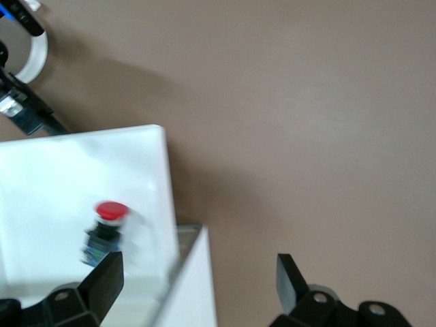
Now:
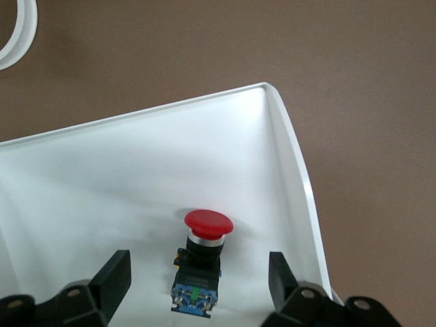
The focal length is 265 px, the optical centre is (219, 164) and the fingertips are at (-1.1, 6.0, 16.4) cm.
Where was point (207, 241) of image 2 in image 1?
[108, 223]
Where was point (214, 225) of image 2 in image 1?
[113, 214]
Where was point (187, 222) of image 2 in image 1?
[95, 209]
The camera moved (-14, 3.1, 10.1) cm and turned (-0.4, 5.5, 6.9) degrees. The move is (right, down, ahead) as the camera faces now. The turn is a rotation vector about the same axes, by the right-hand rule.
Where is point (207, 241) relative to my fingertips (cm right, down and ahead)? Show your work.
Match in image 1: (108, 223)
Lens distortion: small
Without the rotation = (108, 223) rotated by (0.4, -5.5, -6.9) degrees = (85, 239)
Parallax in x = 85 - 207 = -122 px
Pixels from centre = 85 - 219 = -134 px
Depth = (focal length · move right - pixels from centre · move ahead) / parallax = (265 · (-14) - (-134) · 10.1) / (-122) = (-3710 - (-1353.4)) / (-122) = -2356.6 / (-122) = 19.3 cm
Right of the camera = (x - centre x) · depth / focal length = (207 - 219) · 19.3 / 265 = -0.9 cm
Down from the camera = (y - centre y) · depth / focal length = (241 - 164) · 19.3 / 265 = 5.6 cm
From the fingertips = (right, down, depth) - fingertips = (-0.9, 5.6, 19.3) - (-1.1, 6.0, 16.4) = (0.2, -0.4, 2.9) cm
Between the fingers? no
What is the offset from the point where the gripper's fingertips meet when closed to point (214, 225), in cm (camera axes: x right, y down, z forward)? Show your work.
Match in image 1: (113, 214)
Lens distortion: small
Without the rotation = (113, 214) rotated by (0.4, -5.5, -6.9) degrees = (90, 229)
Parallax in x = 90 - 214 = -124 px
Pixels from centre = 90 - 219 = -129 px
Depth = (focal length · move right - pixels from centre · move ahead) / parallax = (265 · (-14) - (-129) · 10.1) / (-124) = (-3710 - (-1302.9)) / (-124) = -2407.1 / (-124) = 19.4 cm
Right of the camera = (x - centre x) · depth / focal length = (214 - 219) · 19.4 / 265 = -0.4 cm
Down from the camera = (y - centre y) · depth / focal length = (225 - 164) · 19.4 / 265 = 4.5 cm
From the fingertips = (right, down, depth) - fingertips = (-0.4, 4.5, 19.4) - (-1.1, 6.0, 16.4) = (0.7, -1.5, 3.0) cm
Between the fingers? no
